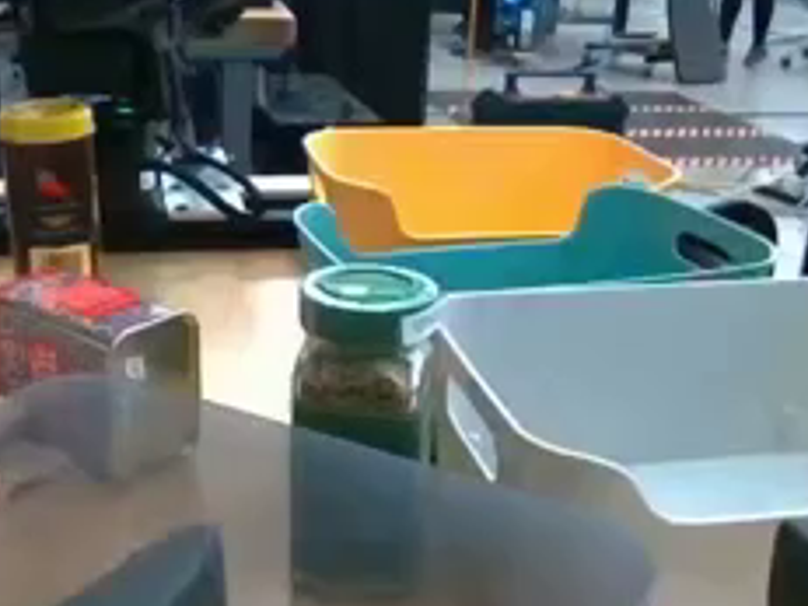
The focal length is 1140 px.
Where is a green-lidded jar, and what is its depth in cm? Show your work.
Pixel: (365, 299)
Endpoints: (352, 595), (370, 263)
Span in pixels = sqrt((370 - 352)^2 + (595 - 263)^2) = 332 px
True span ≈ 10.8 cm
Distance from the camera = focal length * true span / span in pixels = 1140 * 10.8 / 332 = 37.1 cm
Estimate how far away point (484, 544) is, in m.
0.303
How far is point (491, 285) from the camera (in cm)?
62.3
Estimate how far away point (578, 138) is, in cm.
76.7
